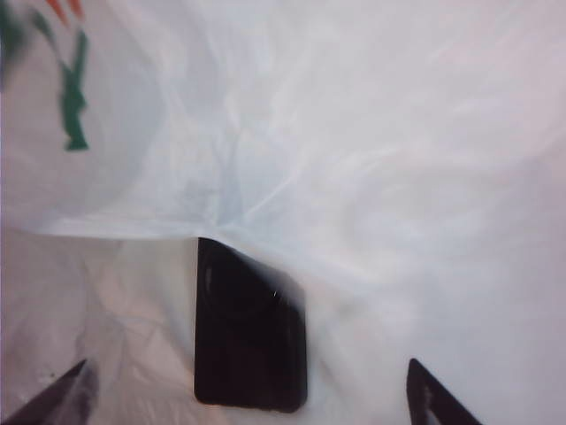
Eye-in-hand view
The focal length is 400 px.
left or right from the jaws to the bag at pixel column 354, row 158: right
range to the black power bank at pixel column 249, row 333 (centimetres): 23
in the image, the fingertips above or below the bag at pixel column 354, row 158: below
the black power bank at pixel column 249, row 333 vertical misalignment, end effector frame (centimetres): down 10
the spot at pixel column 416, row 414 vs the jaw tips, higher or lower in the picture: lower
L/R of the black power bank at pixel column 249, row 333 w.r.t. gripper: left
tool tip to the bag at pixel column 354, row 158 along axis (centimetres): 15
